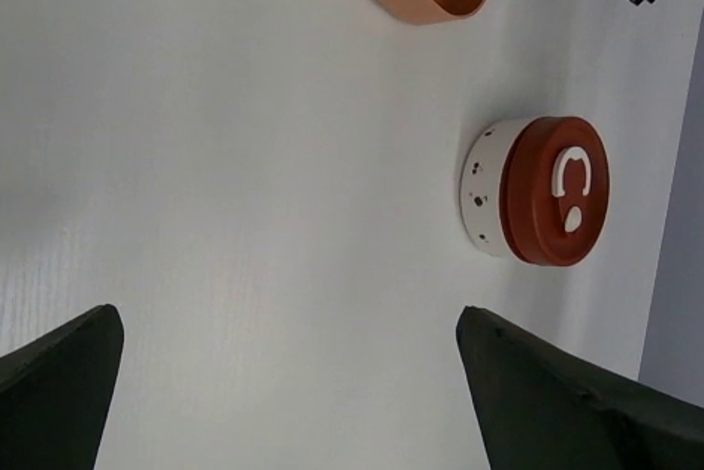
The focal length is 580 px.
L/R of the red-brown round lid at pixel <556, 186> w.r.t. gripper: right
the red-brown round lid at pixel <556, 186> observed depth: 42.4 centimeters
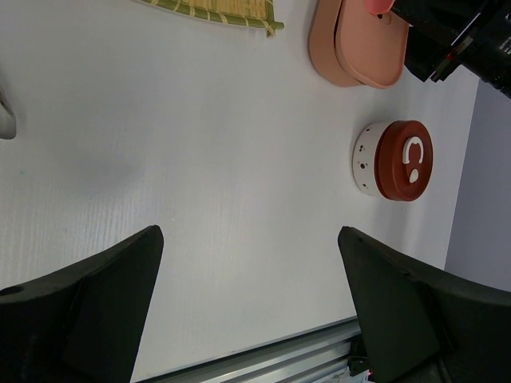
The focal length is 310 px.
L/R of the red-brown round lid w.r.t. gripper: right
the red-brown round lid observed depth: 42.1 centimeters
